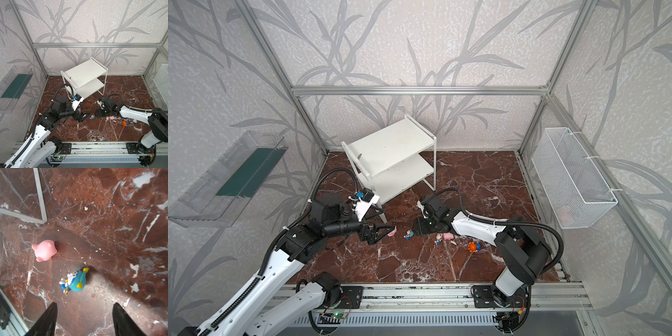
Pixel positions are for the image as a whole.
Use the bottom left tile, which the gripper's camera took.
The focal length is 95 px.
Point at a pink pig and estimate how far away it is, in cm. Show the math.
Pixel: (44, 252)
Opposite edges: (34, 254), (55, 247)
Size in the image = √((55 − 34)² + (254 − 247)²) = 22 px
True size ≈ 4.1 cm
Distance = focal length × true size ÷ size in the image = 95 × 4.1 ÷ 22 = 17.7 cm
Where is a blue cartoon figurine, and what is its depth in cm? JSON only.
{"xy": [74, 281], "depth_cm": 13.1}
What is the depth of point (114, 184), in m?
0.130
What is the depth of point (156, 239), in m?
0.109
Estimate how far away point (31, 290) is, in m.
0.226
